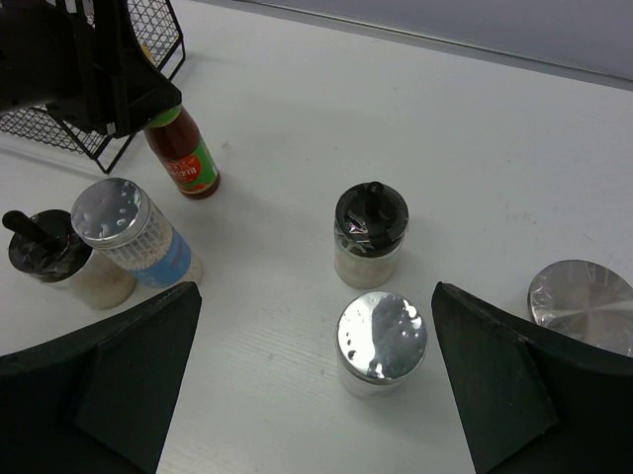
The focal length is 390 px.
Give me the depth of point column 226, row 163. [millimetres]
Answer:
491 mm
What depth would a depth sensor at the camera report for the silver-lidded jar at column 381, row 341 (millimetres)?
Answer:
241 mm
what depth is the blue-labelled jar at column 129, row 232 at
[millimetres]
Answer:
295 mm
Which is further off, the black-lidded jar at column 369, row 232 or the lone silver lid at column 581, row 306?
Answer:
The black-lidded jar
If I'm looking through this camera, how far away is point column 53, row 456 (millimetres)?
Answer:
71 mm
